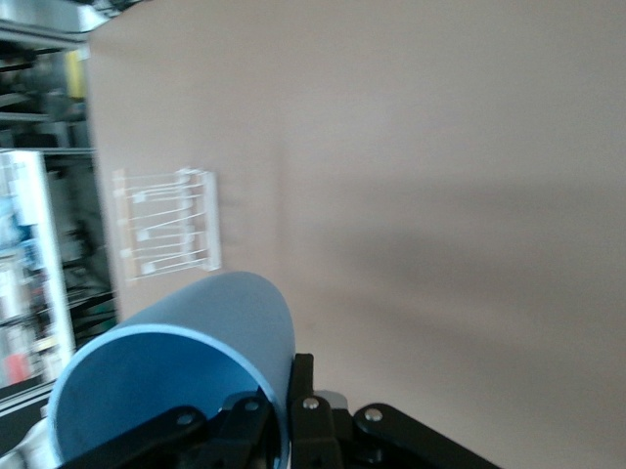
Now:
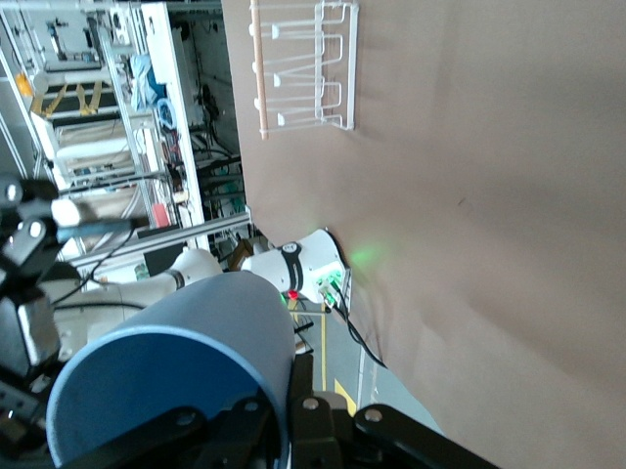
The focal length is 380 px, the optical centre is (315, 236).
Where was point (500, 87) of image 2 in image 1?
[320, 238]
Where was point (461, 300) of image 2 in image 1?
hidden
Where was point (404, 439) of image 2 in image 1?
on the gripper
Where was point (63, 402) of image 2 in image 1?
on the gripper
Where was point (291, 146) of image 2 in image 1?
[167, 284]
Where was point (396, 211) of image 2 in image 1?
hidden
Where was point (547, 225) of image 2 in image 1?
[370, 341]
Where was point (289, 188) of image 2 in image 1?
hidden
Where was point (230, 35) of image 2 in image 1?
[106, 185]
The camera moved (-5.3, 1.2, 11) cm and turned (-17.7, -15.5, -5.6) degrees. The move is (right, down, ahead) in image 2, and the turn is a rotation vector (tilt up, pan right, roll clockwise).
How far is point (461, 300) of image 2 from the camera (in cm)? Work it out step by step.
In image 1: hidden, so can't triangulate
Depth by eye ≈ 67.0 cm
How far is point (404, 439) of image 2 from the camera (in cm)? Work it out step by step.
In image 1: it moves with the camera, so can't triangulate
Depth by eye ≈ 9.8 cm
